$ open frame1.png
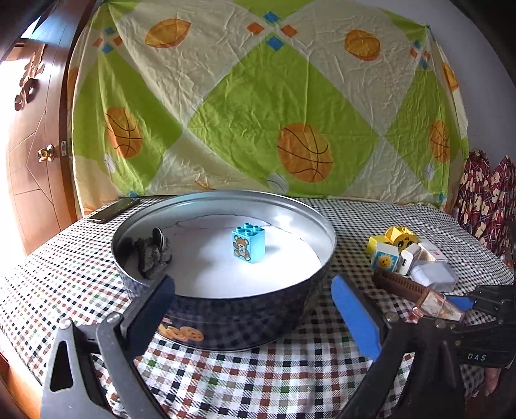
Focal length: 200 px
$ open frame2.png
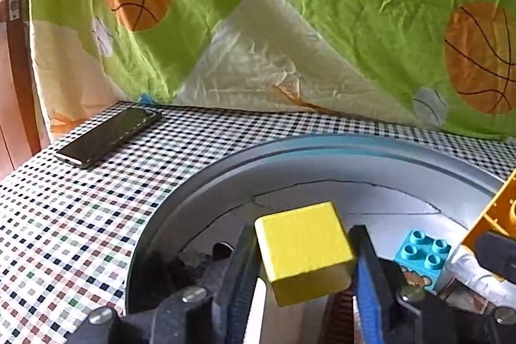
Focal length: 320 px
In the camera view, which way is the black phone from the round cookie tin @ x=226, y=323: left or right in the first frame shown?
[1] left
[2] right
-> 1
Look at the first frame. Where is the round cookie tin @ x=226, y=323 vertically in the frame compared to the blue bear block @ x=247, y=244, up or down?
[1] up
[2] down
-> 2
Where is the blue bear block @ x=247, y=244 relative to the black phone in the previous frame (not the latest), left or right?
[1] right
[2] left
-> 1
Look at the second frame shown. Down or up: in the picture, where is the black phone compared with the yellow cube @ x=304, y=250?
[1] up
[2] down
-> 1
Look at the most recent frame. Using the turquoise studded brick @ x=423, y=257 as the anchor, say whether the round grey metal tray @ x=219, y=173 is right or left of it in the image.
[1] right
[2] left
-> 2
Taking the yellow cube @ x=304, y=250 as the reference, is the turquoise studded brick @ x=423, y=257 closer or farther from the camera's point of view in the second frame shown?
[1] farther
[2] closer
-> 1
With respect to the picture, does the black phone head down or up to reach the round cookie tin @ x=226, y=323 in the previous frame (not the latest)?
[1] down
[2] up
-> 1
